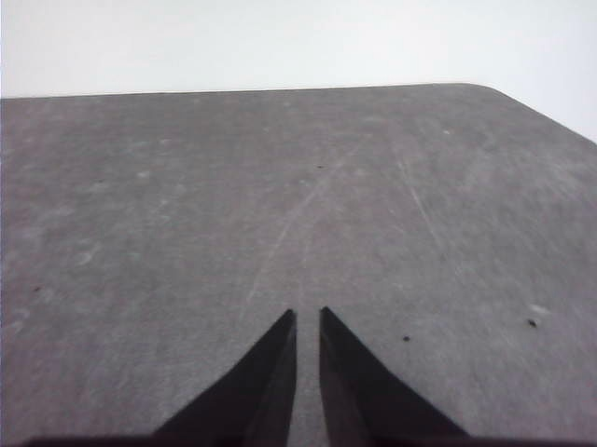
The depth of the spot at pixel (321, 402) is 0.232 meters.
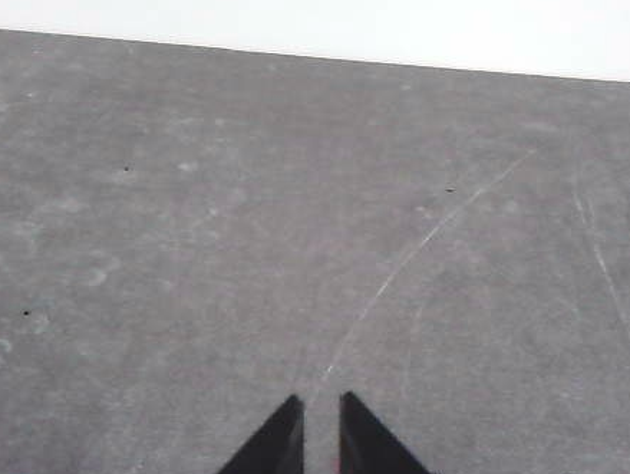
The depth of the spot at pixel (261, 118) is 0.546 meters.
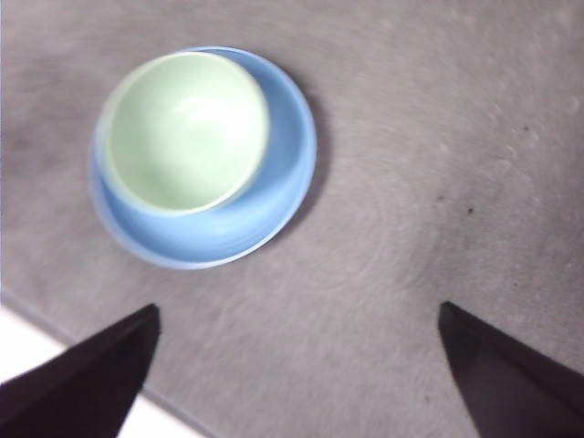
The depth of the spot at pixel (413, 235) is 0.329 meters.
